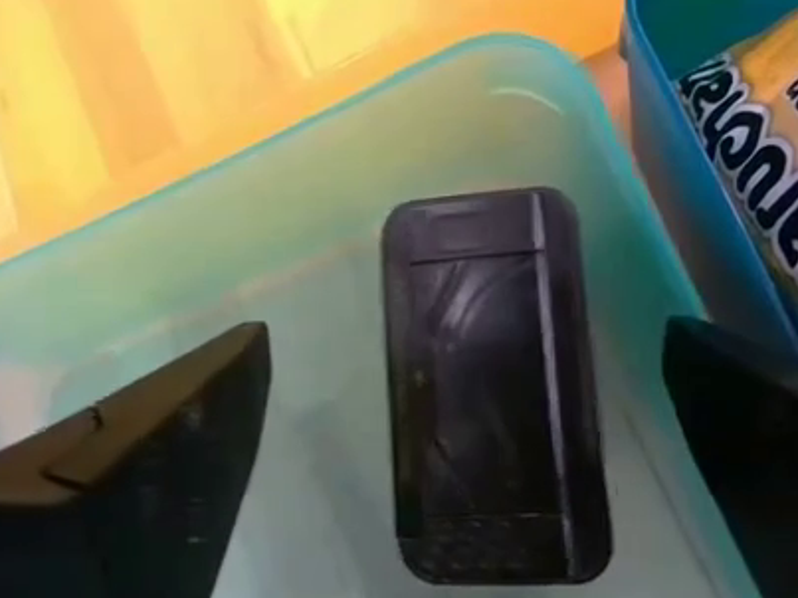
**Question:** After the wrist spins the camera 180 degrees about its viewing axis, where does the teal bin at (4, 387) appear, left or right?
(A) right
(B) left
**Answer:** A

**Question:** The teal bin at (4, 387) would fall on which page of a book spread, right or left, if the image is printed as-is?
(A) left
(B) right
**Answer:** A

